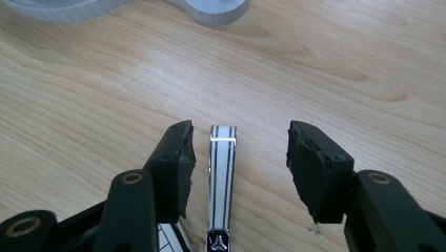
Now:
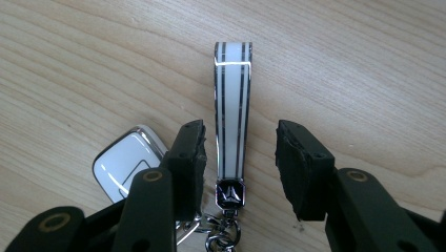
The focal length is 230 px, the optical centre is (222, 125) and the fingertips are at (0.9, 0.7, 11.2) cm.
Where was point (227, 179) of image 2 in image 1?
[216, 229]
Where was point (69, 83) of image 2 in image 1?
[97, 148]
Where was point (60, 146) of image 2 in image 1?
[78, 199]
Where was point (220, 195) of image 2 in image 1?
[209, 244]
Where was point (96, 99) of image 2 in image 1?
[116, 161]
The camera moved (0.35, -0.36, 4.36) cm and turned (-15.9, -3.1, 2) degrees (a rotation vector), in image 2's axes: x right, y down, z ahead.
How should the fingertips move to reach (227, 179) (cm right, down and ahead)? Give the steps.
In image 1: (216, 229)
Lens distortion: small, but there's too little parallax to triangulate reliably
Estimated depth ≈ 12.6 cm
Right of the camera = (x − centre x) × depth ÷ focal length = (227 − 222) × 12.6 ÷ 230 = 0.3 cm
Down from the camera = (y − centre y) × depth ÷ focal length = (179 − 125) × 12.6 ÷ 230 = 3.0 cm
Offset = (right, down, depth) − fingertips = (0.3, 3.0, 12.6) − (0.9, 0.7, 11.2) = (-0.6, 2.3, 1.4) cm
Would the fingertips close on that exact spot? no
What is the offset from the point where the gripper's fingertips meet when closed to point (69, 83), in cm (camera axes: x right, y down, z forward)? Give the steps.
In image 1: (97, 148)
Lens distortion: small
With the camera's turn undone = (97, 148) rotated by (15.9, 3.1, -2) degrees = (112, 88)
Shift in x = 112 − 69 = 43 px
Pixels from centre = 112 − 222 = -110 px
Depth = (focal length × move right − pixels from centre × move ahead) ÷ shift = (230 × 0.35 − (-110) × 4.36) ÷ 43 = (80.5 − (-479.6)) ÷ 43 = 560.1 ÷ 43 = 13.0 cm
Right of the camera = (x − centre x) × depth ÷ focal length = (69 − 222) × 13.0 ÷ 230 = -8.6 cm
Down from the camera = (y − centre y) × depth ÷ focal length = (83 − 125) × 13.0 ÷ 230 = -2.4 cm
Offset = (right, down, depth) − fingertips = (-8.6, -2.4, 13.0) − (0.9, 0.7, 11.2) = (-9.5, -3.1, 1.8) cm
Would the fingertips close on that exact spot? no
